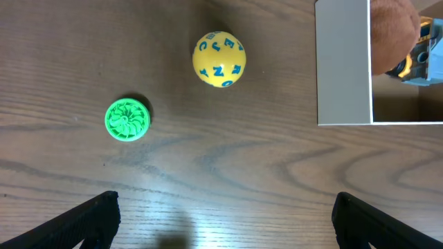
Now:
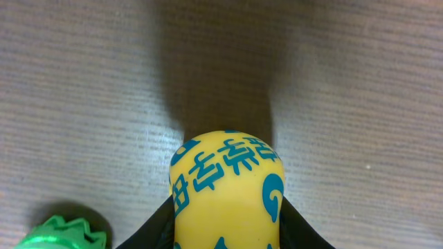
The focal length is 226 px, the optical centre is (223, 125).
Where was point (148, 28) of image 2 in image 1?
[175, 21]
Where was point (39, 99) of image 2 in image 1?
[132, 45]
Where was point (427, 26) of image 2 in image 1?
[264, 21]
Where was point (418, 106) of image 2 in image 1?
[271, 46]
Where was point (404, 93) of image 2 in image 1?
[265, 42]
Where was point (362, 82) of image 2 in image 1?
[249, 38]
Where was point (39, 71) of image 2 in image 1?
[135, 35]
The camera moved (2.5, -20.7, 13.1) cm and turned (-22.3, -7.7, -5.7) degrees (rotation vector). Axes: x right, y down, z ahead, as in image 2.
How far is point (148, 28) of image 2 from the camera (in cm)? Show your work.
Same point in image 1: (175, 21)
Lens distortion: small
Corrected for the turn = (175, 21) rotated by (22.3, 7.7, 5.7) degrees = (215, -118)
Parallax in y = -118 − 28 = -146 px
Pixels from centre = -118 − 125 = -243 px
Depth = (focal length × move down − pixels from centre × move ahead) ÷ parallax = (226 × (-20.7) − (-243) × 13.1) ÷ (-146) = (-4678.2 − (-3183.3)) ÷ (-146) = -1494.9 ÷ (-146) = 10.2 cm
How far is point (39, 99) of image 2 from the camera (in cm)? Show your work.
Same point in image 1: (132, 45)
Lens distortion: small
Corrected for the turn = (132, 45) rotated by (22.3, 7.7, 5.7) degrees = (162, -79)
Parallax in y = -79 − 99 = -178 px
Pixels from centre = -79 − 125 = -204 px
Depth = (focal length × move down − pixels from centre × move ahead) ÷ parallax = (226 × (-20.7) − (-204) × 13.1) ÷ (-178) = (-4678.2 − (-2672.4)) ÷ (-178) = -2005.8 ÷ (-178) = 11.3 cm
